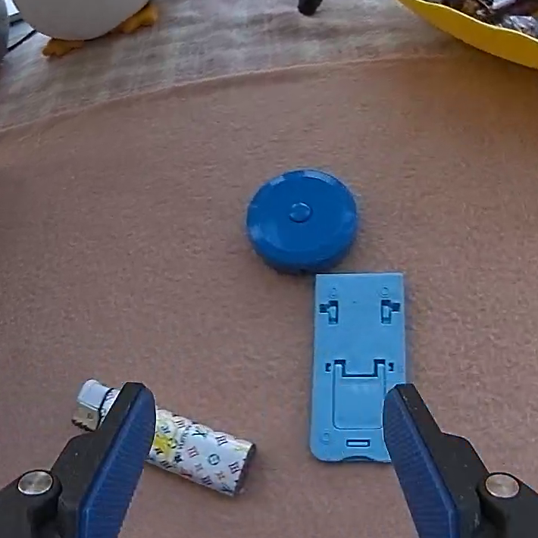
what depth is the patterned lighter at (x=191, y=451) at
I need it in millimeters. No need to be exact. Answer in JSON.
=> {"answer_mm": 171}
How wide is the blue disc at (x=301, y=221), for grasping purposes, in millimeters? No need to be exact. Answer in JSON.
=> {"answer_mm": 49}
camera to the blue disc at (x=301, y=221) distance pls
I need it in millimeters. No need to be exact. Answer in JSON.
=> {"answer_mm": 203}
